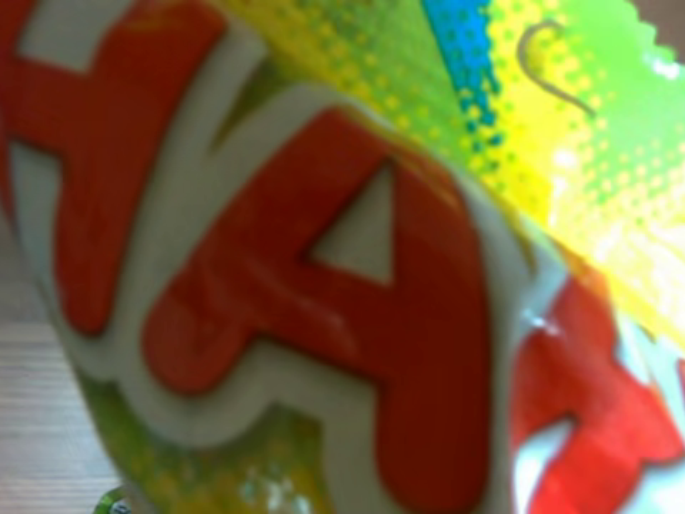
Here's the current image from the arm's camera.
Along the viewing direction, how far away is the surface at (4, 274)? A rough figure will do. about 0.29m
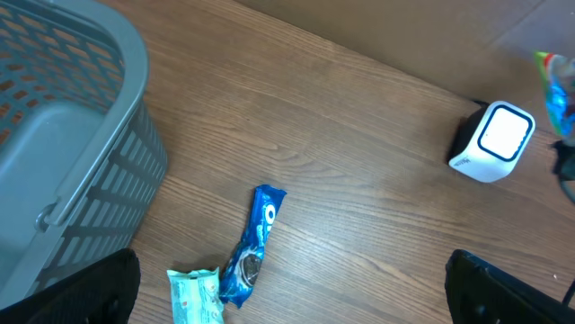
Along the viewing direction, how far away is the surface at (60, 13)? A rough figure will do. about 0.25m
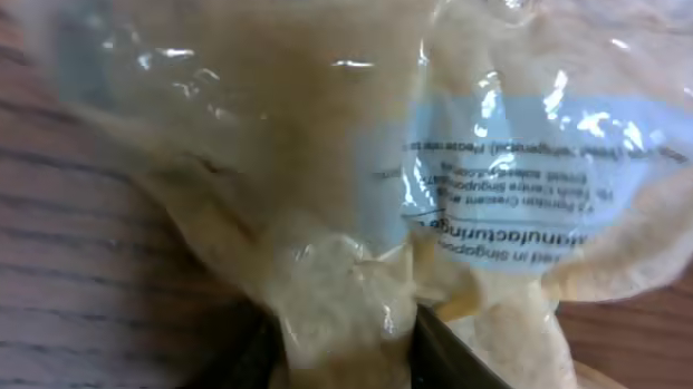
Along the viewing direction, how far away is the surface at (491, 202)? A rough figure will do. about 0.09m
